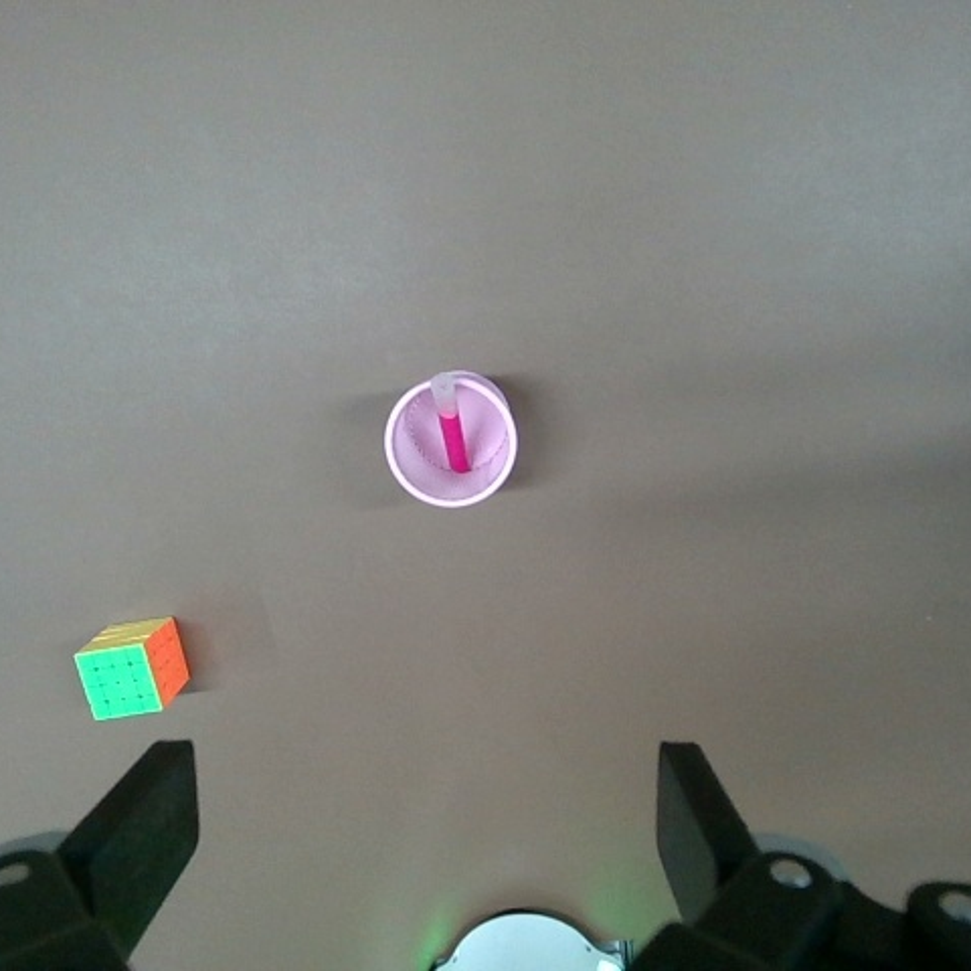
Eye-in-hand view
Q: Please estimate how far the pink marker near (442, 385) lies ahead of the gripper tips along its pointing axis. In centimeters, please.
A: ~39.2cm
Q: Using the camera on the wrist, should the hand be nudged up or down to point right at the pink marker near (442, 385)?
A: Up
